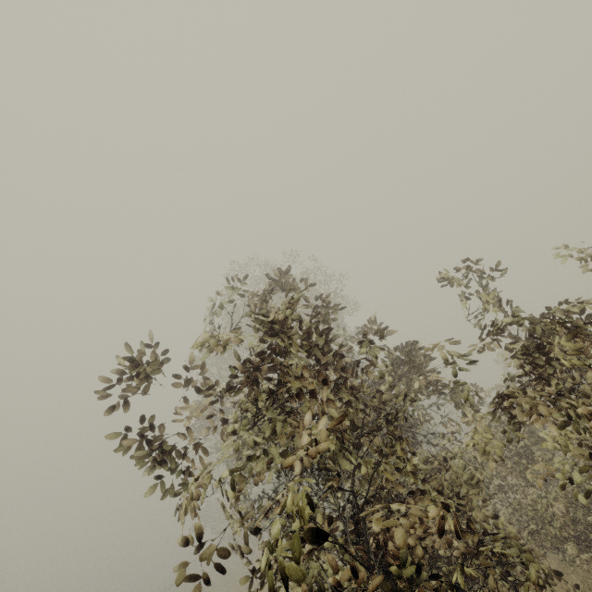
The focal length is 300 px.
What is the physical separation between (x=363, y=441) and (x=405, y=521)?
2.06 meters

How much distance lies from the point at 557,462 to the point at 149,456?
4.70 metres

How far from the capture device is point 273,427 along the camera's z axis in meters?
3.23

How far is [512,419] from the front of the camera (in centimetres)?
382

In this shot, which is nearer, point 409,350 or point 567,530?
point 409,350

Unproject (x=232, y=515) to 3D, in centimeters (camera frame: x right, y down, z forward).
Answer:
(-106, 369, 497)

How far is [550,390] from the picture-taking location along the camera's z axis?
3.25 meters

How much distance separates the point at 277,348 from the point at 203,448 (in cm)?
143

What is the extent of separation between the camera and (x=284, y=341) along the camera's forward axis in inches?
128

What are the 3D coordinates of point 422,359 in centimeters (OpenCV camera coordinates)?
(255, 128, 599)

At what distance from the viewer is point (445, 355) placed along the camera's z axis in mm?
3250

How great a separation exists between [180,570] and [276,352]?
1985 millimetres

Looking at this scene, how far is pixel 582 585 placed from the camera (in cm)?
659

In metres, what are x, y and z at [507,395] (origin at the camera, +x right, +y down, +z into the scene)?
(2.29, 1.08, 3.21)

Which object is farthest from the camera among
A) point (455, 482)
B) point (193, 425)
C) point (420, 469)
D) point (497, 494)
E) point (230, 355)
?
point (230, 355)

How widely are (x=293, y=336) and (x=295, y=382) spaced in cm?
65

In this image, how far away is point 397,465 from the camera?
147 inches

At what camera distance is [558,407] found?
10.4ft

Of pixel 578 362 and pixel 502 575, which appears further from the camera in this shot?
pixel 502 575

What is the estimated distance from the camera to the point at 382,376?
4.14 meters

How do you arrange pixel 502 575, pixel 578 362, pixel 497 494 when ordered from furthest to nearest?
pixel 497 494, pixel 502 575, pixel 578 362

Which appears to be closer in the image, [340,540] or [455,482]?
[340,540]
